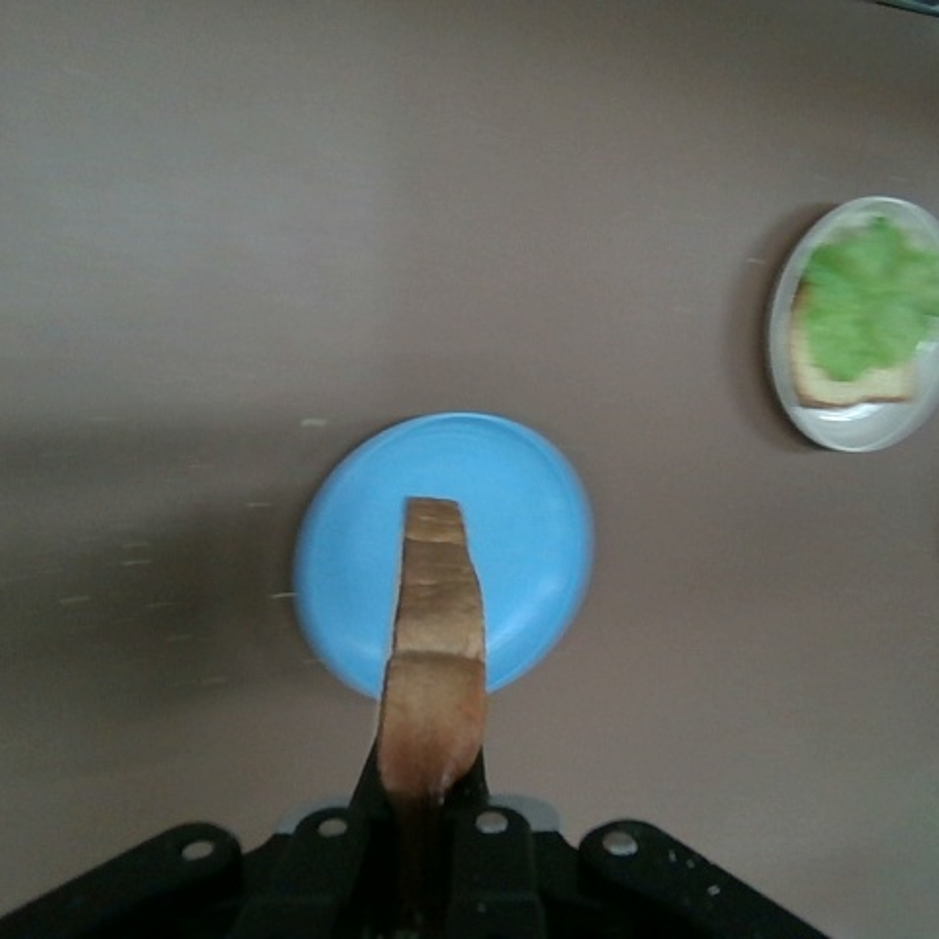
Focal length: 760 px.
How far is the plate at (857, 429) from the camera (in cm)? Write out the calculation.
Physical span ≈ 19.9 cm
Opposite edges: (837, 448), (895, 200)
Span in the image = √((895 - 837)² + (448 - 200)²) = 255 px
Distance from the camera = focal length · physical span / span in the image = 760 · 19.9 / 255 = 59.3 cm
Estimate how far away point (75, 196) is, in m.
0.396
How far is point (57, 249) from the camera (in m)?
0.398
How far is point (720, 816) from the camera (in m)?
0.676
